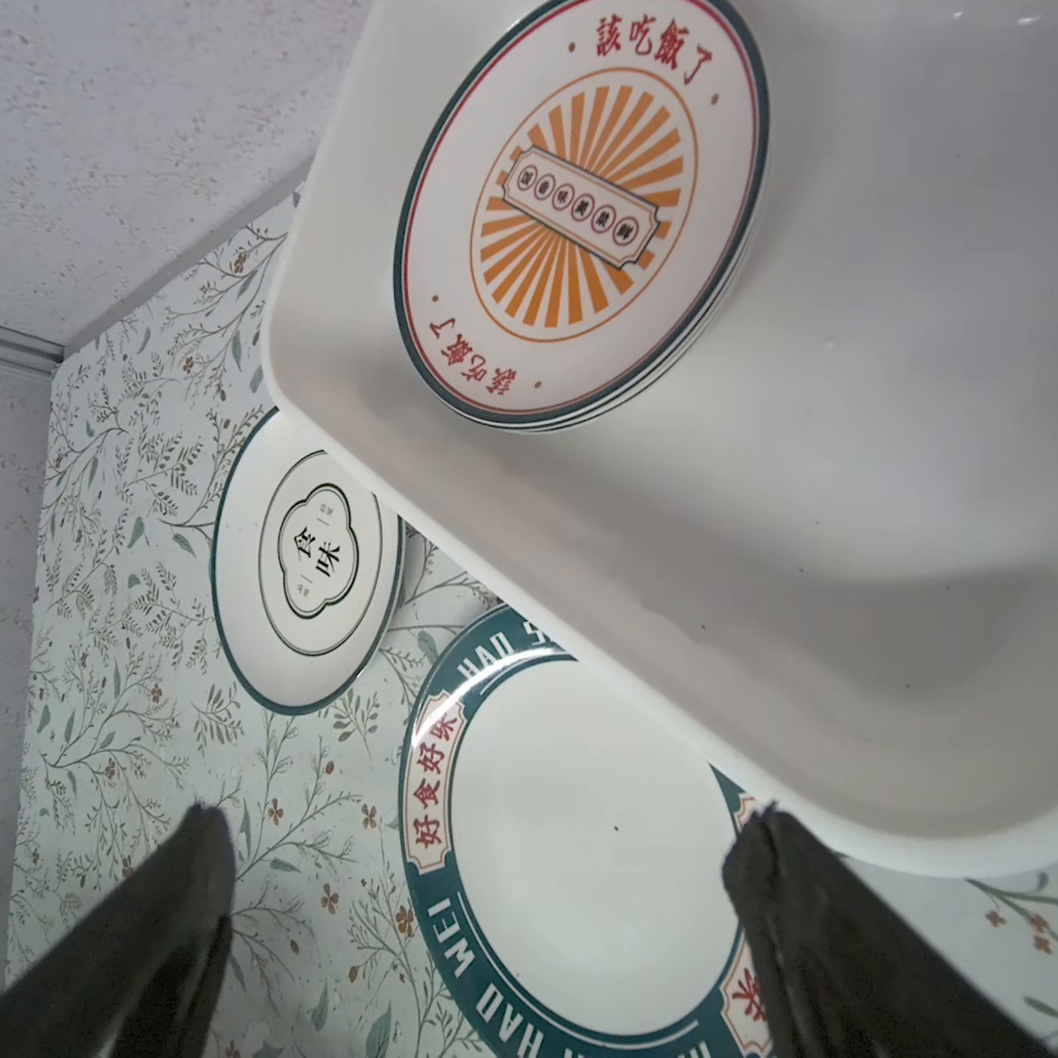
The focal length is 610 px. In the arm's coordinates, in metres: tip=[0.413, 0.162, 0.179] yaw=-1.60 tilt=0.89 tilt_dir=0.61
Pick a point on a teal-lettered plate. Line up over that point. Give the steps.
Teal-lettered plate: at (572, 856)
Going straight down, the gripper lands at: (757, 735)
Error right in the picture ≈ -0.079 m
Error up in the picture ≈ -0.053 m
Picture right, in the arm's axes = (cos(yaw), sin(yaw)) = (cos(-1.60), sin(-1.60)) = (-0.029, -1.000)
Picture up, in the arm's axes = (-sin(yaw), cos(yaw)) = (1.000, -0.029)
Move = error right · picture right + error up · picture up = -0.079 · (-0.029, -1.000) + (-0.053) · (1.000, -0.029) = (-0.051, 0.081) m
Goal = tip + move = (0.413, 0.162) + (-0.051, 0.081) = (0.362, 0.243) m
Length of the move = √((-0.051)² + 0.081²) = 0.096 m
Lined up already (within 0.02 m)? 0.096 ≥ 0.02, so no
